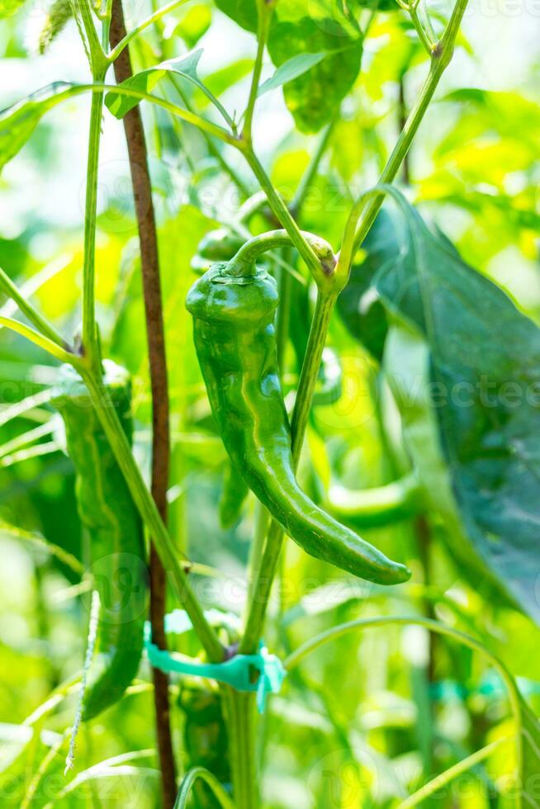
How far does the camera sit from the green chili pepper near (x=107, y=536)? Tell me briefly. Roughly 513 mm from the viewpoint.
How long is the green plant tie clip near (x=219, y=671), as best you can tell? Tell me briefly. About 54 mm.
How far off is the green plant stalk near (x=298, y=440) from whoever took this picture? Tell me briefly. That's 453 mm.
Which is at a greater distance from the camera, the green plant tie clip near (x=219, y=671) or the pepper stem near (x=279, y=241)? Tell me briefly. The green plant tie clip.
